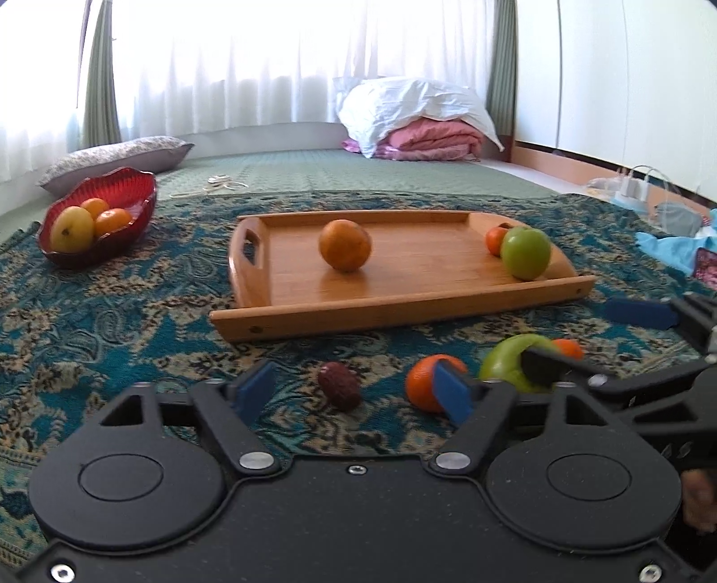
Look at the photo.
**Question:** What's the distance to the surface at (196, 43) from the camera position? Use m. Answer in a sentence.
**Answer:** I'd say 1.226 m.

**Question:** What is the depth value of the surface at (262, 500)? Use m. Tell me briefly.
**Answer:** Depth: 0.049 m.

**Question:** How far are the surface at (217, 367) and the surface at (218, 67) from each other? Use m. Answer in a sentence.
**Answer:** It comes to 1.707 m.

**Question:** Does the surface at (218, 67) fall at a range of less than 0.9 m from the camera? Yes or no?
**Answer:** No

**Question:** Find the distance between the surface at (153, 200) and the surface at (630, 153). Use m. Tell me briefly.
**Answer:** About 1.502 m.

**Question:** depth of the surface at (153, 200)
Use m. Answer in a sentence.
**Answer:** The surface at (153, 200) sits about 0.413 m away.

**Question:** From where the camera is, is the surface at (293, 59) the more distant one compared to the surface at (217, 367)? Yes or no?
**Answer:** Yes

